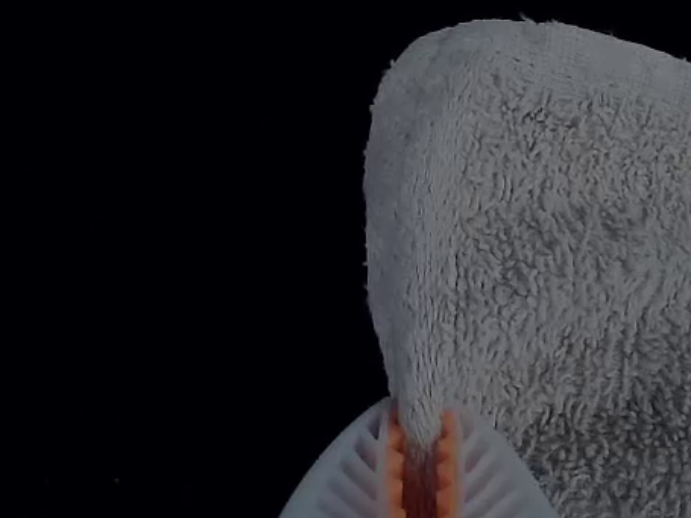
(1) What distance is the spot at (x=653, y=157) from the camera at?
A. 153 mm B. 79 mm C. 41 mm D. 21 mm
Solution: A. 153 mm
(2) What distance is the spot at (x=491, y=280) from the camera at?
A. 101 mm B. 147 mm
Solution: B. 147 mm
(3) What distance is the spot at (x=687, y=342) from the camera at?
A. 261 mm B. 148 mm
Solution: B. 148 mm
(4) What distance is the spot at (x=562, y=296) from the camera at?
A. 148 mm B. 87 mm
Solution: A. 148 mm
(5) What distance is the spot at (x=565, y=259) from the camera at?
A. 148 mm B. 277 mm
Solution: A. 148 mm
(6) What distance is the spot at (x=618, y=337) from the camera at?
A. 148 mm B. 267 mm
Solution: A. 148 mm
